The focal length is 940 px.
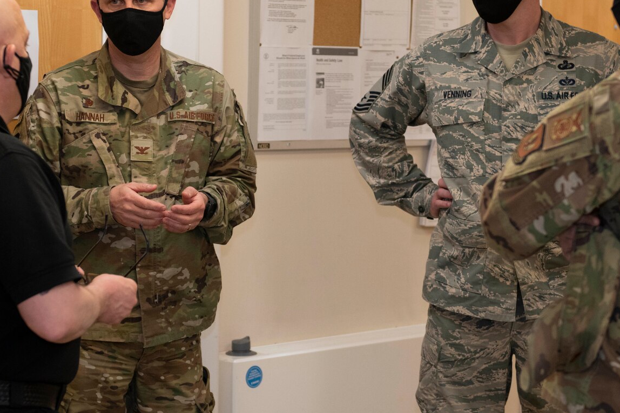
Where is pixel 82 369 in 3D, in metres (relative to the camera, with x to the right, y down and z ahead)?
(-0.57, 0.41, 2.35)

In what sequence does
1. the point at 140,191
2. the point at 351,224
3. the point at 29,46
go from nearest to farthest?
1. the point at 140,191
2. the point at 29,46
3. the point at 351,224

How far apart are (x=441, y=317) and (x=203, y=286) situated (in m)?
0.64

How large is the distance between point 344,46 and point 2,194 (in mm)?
1822

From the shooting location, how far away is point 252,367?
2882mm

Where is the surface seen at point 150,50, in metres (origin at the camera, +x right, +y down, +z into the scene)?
(-0.41, -0.40, 2.42)

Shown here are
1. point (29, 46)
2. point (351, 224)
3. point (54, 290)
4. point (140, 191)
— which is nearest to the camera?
point (54, 290)

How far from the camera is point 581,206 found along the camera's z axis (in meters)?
1.49

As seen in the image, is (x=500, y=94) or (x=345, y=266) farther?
(x=345, y=266)

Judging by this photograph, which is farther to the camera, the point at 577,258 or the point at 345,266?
the point at 345,266

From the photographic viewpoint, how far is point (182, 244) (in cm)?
242

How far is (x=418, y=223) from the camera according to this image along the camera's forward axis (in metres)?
3.34

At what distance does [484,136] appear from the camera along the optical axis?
2.44 meters

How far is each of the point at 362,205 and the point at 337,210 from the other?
10cm

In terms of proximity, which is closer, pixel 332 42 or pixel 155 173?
pixel 155 173

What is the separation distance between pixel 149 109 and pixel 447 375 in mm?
1039

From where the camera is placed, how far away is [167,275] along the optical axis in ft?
7.88

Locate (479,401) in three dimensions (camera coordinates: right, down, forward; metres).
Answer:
(0.44, 0.51, 2.45)

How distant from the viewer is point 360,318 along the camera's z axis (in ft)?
10.6

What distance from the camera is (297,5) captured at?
301 centimetres

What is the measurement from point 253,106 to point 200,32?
0.32m

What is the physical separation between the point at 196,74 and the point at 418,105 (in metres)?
0.62

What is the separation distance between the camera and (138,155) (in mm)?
2381
